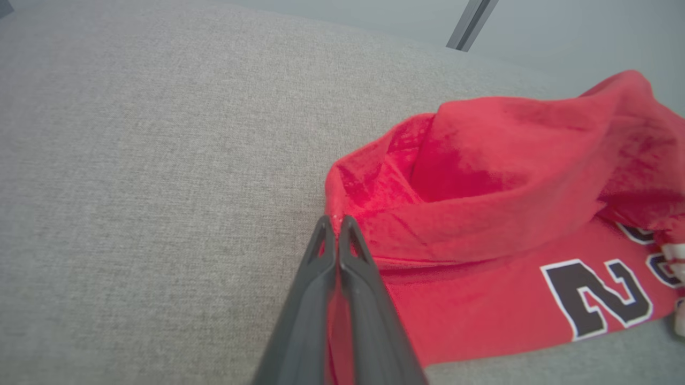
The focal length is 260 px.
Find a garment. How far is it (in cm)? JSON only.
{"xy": [512, 197], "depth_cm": 11.8}
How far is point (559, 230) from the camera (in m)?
0.162
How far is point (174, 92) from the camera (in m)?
0.177
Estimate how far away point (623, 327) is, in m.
0.148
